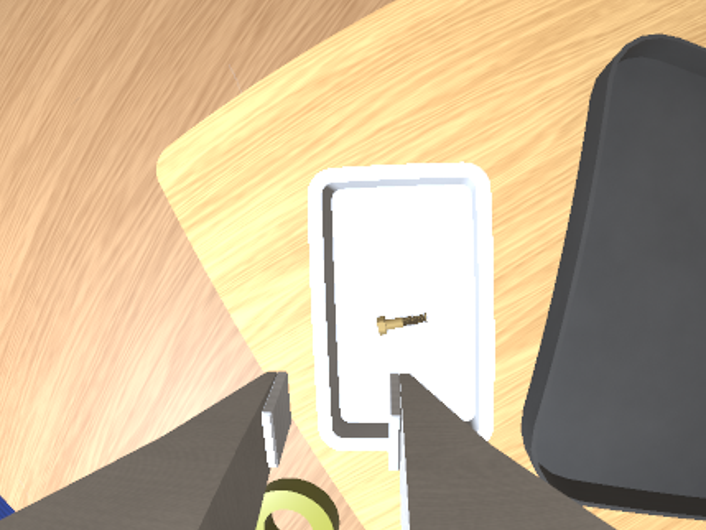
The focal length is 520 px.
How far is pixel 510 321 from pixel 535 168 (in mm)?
89

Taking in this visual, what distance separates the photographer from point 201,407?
1.024 feet

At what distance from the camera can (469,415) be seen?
0.926 feet

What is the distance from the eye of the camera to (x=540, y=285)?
10.95 inches

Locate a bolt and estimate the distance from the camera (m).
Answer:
[399, 323], 0.280 m

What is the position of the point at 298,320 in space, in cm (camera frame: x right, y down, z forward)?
(-3.2, 3.2, 29.9)

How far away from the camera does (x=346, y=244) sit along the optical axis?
291mm

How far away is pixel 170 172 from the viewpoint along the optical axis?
0.311 metres

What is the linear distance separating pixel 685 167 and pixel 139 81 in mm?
352

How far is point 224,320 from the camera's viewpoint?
12.13 inches

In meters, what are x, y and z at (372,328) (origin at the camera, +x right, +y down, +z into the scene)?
(0.011, 0.036, 0.290)

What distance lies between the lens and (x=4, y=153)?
336mm

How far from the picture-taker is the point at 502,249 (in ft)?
0.922

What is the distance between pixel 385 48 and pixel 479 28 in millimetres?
57

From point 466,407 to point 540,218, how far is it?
0.116m

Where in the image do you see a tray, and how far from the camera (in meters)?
[392,272], 0.288 meters
